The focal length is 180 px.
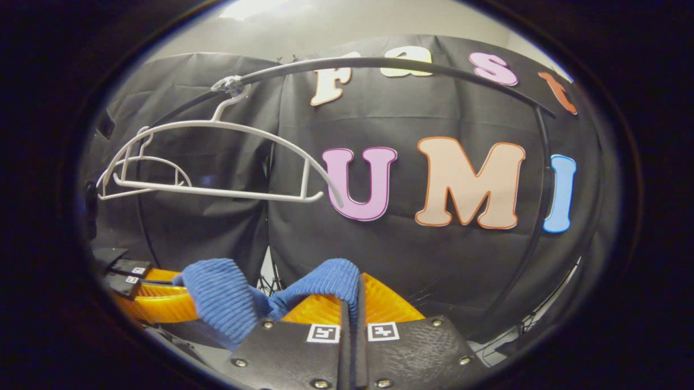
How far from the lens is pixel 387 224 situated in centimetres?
60.7

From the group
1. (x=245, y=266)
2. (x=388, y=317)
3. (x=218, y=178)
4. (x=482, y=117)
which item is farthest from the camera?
(x=245, y=266)

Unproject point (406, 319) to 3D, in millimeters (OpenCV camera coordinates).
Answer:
(31, 74, 67)

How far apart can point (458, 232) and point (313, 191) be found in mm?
600

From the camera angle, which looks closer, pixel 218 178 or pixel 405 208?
pixel 405 208

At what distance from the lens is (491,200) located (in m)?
0.404

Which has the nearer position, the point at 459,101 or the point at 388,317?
the point at 388,317

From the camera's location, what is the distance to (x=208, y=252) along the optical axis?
0.570 metres

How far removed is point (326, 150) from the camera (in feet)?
2.290

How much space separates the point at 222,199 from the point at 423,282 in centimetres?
91.7

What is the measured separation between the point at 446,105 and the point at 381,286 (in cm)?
60.2

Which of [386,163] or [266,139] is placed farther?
[266,139]

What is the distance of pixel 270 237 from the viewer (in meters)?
0.903

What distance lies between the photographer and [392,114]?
0.542 meters

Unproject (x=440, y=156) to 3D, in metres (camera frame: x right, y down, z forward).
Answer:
(0.271, -0.131, 0.456)

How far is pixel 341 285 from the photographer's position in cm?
10.6

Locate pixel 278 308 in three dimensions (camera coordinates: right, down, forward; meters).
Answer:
(-0.065, 0.118, 0.123)

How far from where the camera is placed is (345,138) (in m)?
0.647

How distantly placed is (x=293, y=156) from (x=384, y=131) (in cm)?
44.7

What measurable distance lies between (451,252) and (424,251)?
97 millimetres

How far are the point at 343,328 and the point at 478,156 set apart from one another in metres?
0.562

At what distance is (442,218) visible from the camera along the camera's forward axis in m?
0.500

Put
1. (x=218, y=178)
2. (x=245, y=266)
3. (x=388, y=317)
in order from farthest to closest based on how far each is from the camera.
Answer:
(x=245, y=266) → (x=218, y=178) → (x=388, y=317)
